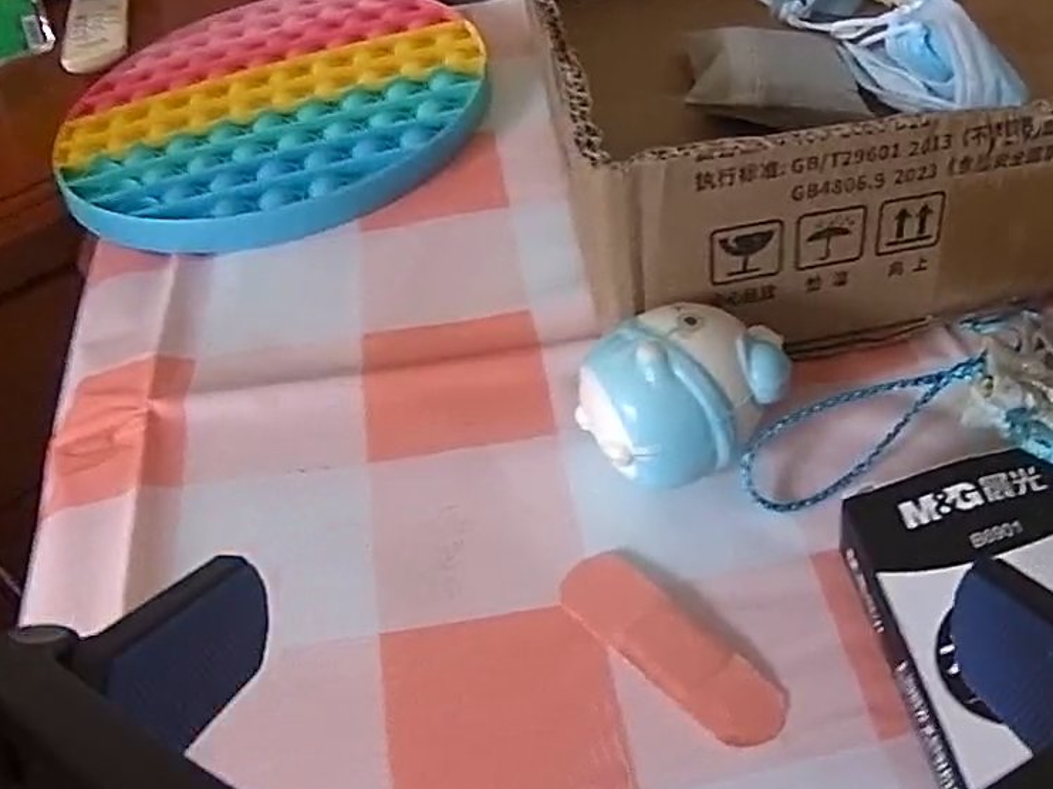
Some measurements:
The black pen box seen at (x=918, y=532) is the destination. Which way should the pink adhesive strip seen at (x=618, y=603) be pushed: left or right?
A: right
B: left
A

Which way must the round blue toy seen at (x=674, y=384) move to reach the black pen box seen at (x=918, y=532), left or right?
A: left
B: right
B

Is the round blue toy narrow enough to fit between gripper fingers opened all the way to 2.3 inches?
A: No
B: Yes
B

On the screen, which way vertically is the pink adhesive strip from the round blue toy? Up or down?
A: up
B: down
B

